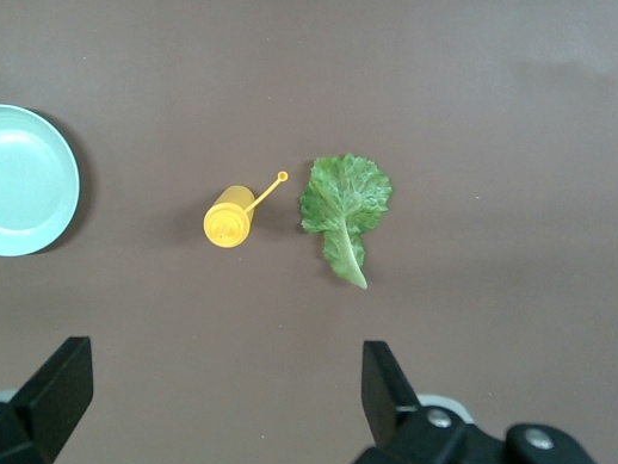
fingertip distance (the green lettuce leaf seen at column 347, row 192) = 44.9 centimeters.
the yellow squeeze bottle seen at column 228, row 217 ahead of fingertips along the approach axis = 30.2 centimeters.
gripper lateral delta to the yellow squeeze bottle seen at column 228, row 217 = Left: 2.0 centimeters.
